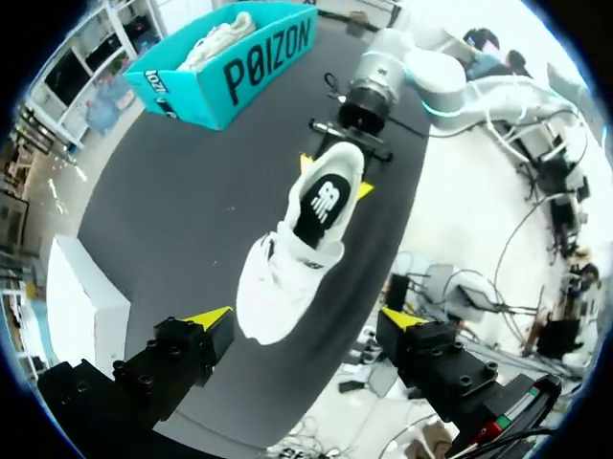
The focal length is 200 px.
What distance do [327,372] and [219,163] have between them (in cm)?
41.6

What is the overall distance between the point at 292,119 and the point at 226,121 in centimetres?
13.2

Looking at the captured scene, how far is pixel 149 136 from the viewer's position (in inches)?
12.75

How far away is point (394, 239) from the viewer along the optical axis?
1.100ft

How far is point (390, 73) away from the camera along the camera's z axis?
0.233 metres

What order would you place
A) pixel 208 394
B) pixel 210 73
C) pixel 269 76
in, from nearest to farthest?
pixel 210 73, pixel 208 394, pixel 269 76

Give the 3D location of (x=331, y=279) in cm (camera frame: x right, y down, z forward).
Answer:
(3.9, 7.2, 31.5)

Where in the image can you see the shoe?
(283, 273)

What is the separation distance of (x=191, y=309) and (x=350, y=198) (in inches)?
12.22

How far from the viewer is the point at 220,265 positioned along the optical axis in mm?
303

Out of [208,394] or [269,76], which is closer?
[208,394]

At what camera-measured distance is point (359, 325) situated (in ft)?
1.011

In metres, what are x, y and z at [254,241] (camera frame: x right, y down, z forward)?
(-0.084, 0.011, 0.314)

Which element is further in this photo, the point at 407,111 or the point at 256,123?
the point at 407,111

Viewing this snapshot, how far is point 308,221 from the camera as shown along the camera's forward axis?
295mm

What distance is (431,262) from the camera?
3.434ft

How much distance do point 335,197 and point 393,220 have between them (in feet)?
0.412

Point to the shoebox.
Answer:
(231, 62)

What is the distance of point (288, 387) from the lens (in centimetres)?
28.0
